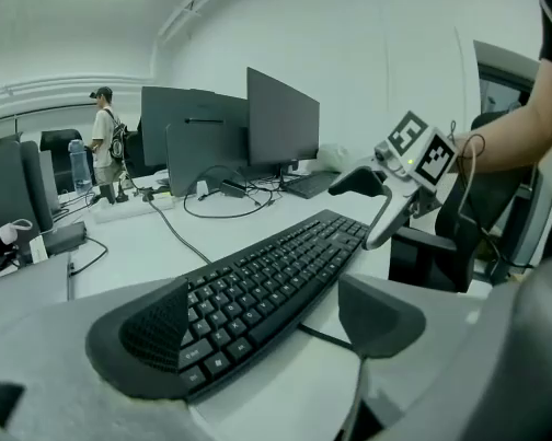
point (354, 200) vs the keyboard @ (268, 277) farther - point (354, 200)
range to point (337, 100) - 974 mm
point (313, 164) farther than point (209, 113) by - 385 mm
camera range to point (151, 304) - 51 mm
deeper object, point (121, 194) vs point (372, 95) - point (372, 95)
estimated 3D distance, the keyboard @ (268, 277) to point (337, 100) - 1291 mm
